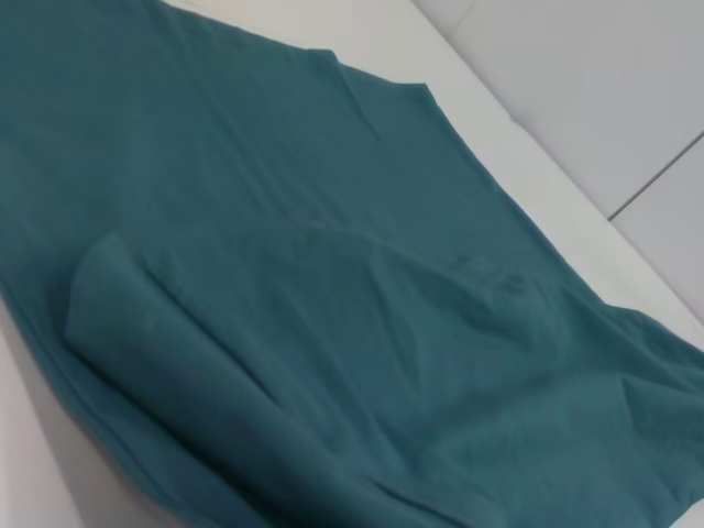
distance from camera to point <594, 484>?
39.6 cm from the camera.

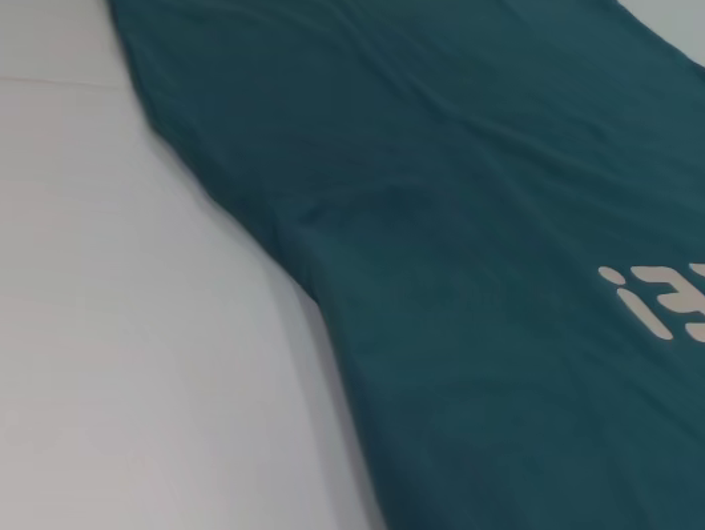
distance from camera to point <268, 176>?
36.7 cm from the camera.

